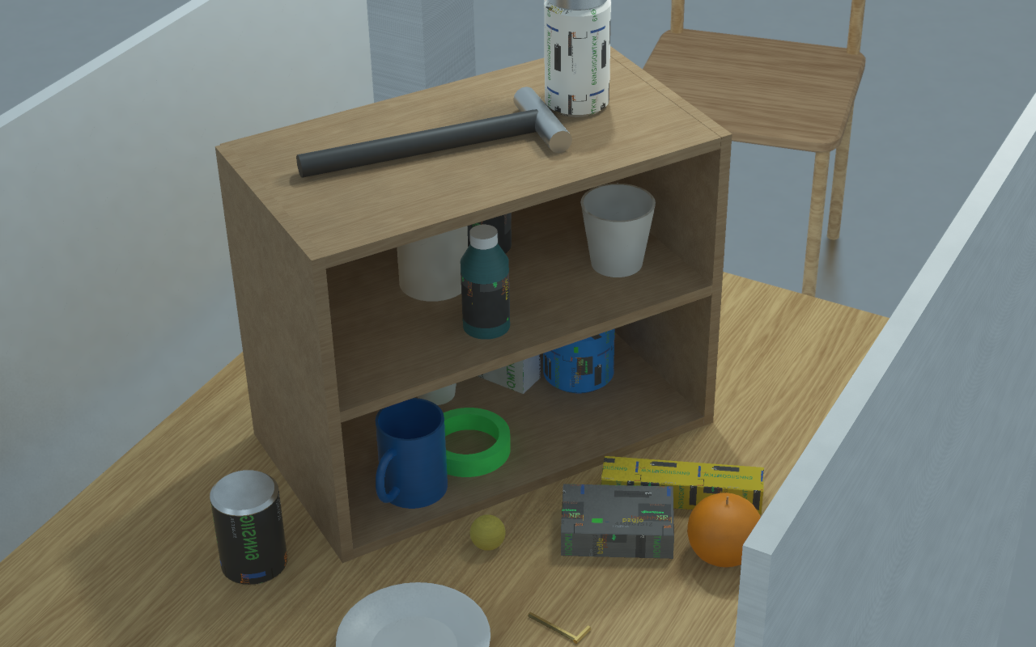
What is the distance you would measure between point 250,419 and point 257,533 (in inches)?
12.18

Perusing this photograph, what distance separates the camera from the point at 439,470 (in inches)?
76.00

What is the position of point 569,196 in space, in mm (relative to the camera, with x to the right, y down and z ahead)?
(65, -159, 2124)

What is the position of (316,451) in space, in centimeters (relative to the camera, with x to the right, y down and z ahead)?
(-22.0, 14.0, 184.6)

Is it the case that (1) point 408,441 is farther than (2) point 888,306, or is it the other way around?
(2) point 888,306

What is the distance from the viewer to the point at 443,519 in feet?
6.347

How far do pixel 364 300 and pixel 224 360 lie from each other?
48.8 centimetres

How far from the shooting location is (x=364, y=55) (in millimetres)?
2471

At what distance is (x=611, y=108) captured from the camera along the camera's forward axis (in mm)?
1903

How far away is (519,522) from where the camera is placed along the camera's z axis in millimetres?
1940

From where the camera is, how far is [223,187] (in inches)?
73.34

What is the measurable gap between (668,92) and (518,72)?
0.592 feet

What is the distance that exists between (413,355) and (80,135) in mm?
484

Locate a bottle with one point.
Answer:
(485,285)

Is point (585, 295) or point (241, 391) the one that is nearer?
point (585, 295)

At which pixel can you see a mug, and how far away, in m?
(410, 459), 1.898 m

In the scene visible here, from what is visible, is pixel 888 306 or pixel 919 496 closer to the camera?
pixel 919 496

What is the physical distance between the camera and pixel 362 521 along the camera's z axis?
192.4cm

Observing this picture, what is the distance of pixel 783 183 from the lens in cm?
401.7
